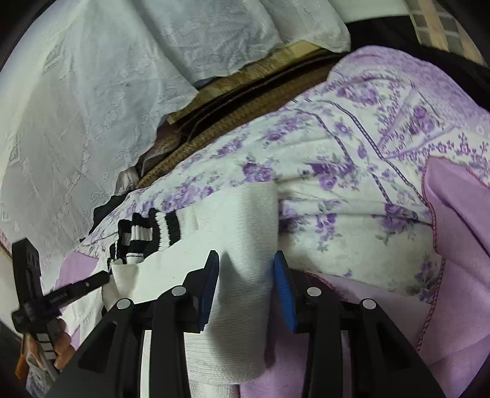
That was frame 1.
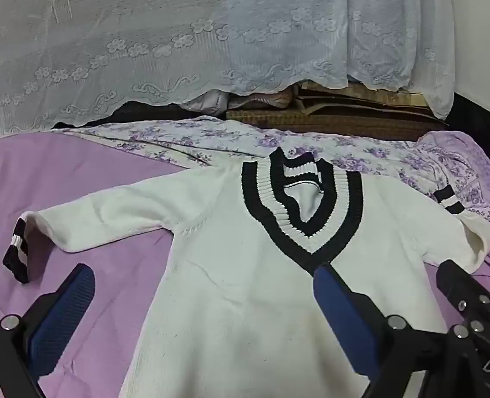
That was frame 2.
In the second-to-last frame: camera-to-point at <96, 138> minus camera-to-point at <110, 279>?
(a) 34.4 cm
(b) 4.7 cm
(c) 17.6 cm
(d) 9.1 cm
c
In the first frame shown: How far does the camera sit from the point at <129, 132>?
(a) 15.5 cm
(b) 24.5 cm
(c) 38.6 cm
c
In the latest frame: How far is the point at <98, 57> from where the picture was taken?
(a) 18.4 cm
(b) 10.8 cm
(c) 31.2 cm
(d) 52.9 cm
d
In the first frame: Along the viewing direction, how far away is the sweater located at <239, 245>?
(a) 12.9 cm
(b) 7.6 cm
a
